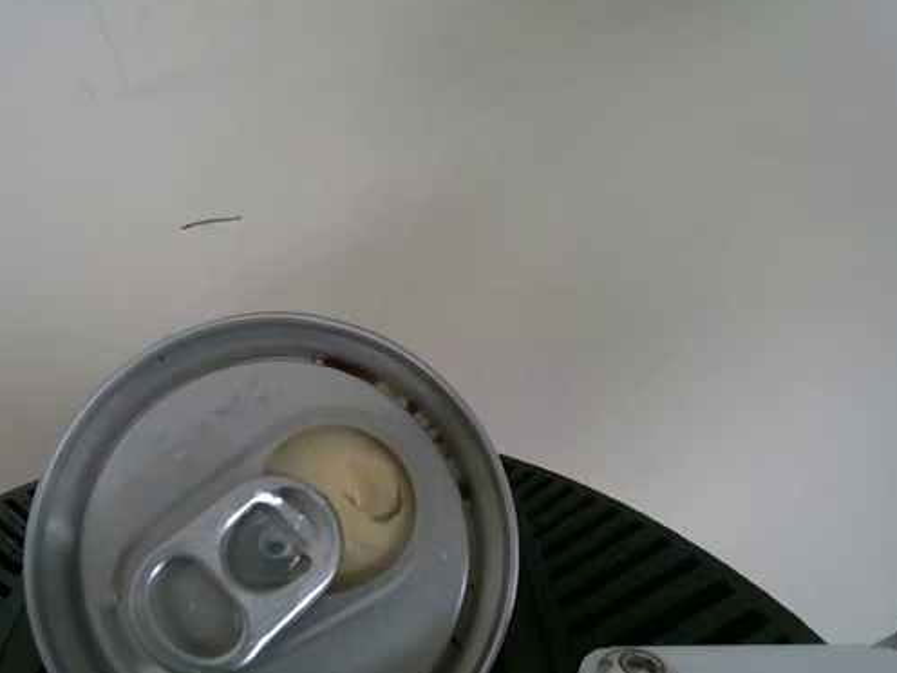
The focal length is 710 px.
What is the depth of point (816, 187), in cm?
29.6
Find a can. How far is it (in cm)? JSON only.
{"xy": [207, 637], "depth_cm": 8.5}
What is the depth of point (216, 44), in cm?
28.7
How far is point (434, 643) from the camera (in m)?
0.087
